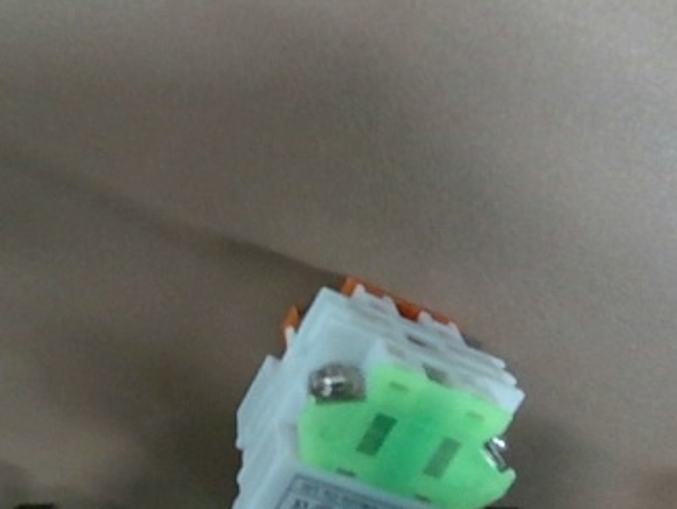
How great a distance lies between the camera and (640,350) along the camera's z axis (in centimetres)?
15.8

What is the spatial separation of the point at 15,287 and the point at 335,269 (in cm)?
5.5

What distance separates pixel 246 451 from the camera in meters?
0.138

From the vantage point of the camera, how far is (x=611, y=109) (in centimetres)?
13.7

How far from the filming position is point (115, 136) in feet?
0.416

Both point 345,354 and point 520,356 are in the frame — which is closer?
point 345,354

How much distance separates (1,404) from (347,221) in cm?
7.0

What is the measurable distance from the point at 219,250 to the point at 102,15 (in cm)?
4.2

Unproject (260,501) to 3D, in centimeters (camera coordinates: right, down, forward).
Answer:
(-1.2, 3.9, 12.7)

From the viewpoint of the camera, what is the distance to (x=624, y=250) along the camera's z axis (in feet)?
0.487

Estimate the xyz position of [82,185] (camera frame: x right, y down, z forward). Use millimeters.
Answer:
(-42, -11, 129)

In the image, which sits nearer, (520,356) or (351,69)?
(351,69)

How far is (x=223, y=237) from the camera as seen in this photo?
13.6 centimetres

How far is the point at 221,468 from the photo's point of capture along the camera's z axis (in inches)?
6.15

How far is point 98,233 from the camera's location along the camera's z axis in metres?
0.133

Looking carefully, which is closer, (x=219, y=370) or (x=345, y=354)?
(x=345, y=354)

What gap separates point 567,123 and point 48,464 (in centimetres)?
11.2

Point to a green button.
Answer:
(368, 478)
